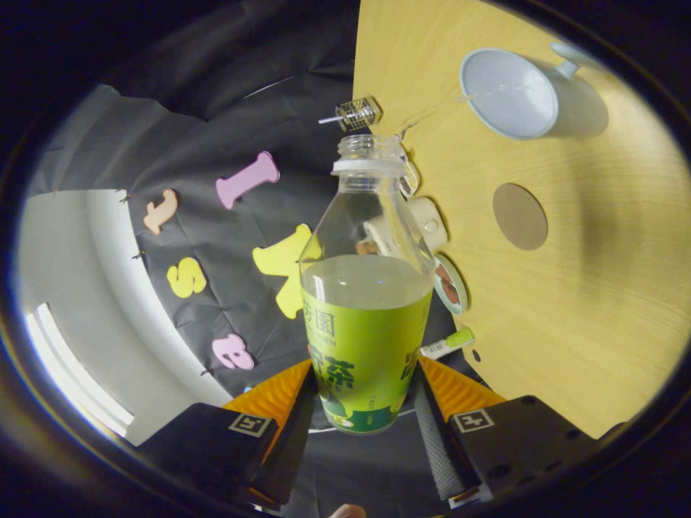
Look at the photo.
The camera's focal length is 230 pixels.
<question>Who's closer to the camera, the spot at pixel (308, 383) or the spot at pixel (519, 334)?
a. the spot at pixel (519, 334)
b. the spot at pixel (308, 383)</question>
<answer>b</answer>
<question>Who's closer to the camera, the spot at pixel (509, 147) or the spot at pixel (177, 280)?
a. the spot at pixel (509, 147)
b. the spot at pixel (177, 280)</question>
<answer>a</answer>
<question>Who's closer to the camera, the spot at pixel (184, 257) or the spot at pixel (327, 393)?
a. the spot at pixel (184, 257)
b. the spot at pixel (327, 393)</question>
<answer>b</answer>
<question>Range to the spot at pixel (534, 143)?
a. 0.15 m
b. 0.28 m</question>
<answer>a</answer>
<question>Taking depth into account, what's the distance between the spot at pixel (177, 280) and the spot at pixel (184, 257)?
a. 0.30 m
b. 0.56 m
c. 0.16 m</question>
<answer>c</answer>
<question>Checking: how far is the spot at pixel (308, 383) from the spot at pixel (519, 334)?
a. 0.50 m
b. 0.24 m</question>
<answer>a</answer>
